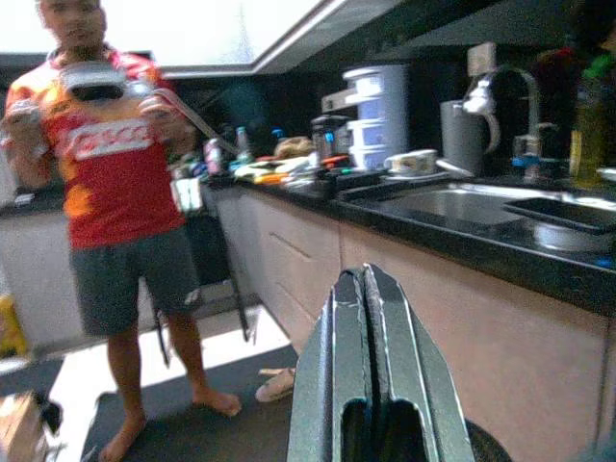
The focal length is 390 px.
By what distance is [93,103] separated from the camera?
1013 millimetres

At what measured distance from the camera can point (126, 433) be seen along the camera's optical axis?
4.051 ft

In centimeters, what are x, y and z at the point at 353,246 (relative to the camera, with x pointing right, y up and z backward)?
(11.8, -3.8, -106.9)

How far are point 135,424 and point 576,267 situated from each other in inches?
51.50

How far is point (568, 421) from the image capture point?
556 mm

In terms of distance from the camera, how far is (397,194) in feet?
3.610

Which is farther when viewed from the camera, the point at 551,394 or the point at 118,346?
the point at 118,346

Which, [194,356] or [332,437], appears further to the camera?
[194,356]

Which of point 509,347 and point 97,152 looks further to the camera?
point 97,152

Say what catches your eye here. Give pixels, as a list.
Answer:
- sink (462, 202)
- person (116, 192)

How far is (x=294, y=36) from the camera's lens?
130.1 centimetres

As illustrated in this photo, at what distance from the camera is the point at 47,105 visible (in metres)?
0.983

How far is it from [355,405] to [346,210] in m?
0.990

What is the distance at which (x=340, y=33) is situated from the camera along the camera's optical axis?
1.290 metres

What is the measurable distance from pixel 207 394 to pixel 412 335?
144.0 cm

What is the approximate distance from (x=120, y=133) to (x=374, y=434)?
1152 mm

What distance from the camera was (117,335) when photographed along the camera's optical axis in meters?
1.193

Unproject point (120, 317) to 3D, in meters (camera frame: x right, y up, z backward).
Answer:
(-0.558, -0.248, -1.162)
